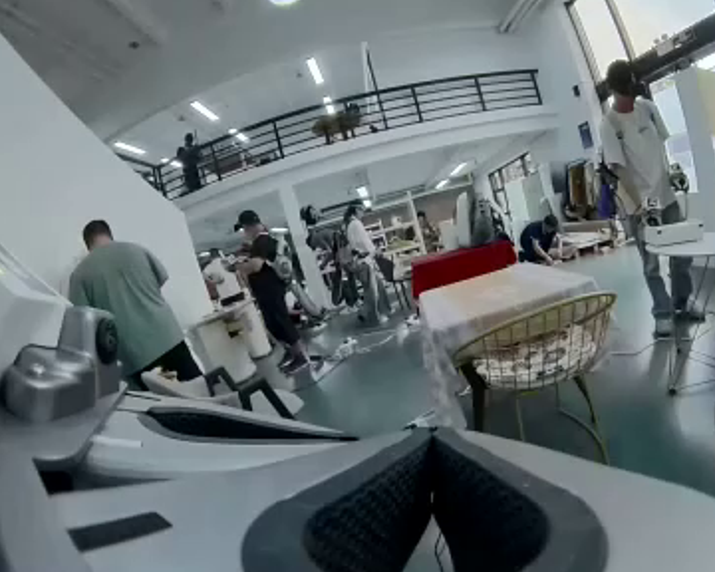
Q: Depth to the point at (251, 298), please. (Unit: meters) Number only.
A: 3.3
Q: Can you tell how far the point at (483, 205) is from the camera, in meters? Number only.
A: 2.0
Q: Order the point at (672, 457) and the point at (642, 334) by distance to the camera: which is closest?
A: point at (672, 457)
